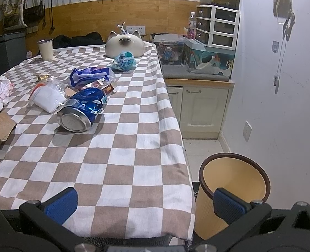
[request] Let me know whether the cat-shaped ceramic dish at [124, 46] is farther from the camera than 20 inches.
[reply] yes
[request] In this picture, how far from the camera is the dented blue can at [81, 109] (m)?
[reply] 0.336
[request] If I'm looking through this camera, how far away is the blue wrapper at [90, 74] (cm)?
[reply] 53.7
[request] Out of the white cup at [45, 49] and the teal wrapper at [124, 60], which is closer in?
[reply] teal wrapper
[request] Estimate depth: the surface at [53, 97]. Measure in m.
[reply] 0.442
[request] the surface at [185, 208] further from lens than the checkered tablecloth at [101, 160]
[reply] no
